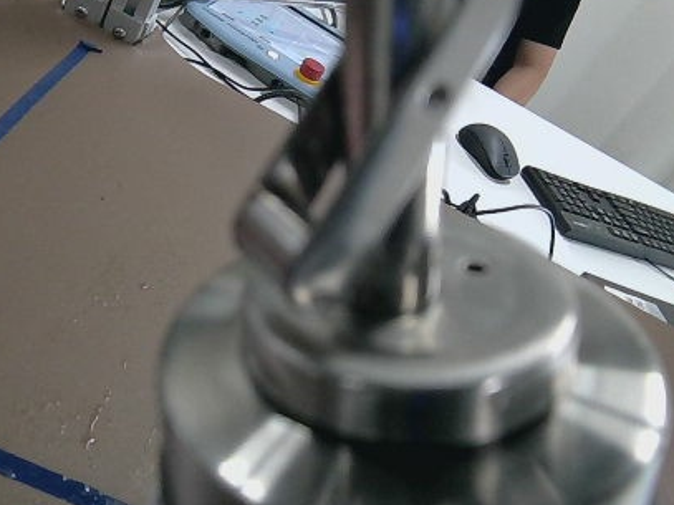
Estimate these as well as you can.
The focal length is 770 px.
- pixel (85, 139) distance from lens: 49cm
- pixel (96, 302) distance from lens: 39cm
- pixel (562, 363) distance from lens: 15cm
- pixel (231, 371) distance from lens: 16cm
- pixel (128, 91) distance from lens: 55cm
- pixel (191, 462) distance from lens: 15cm
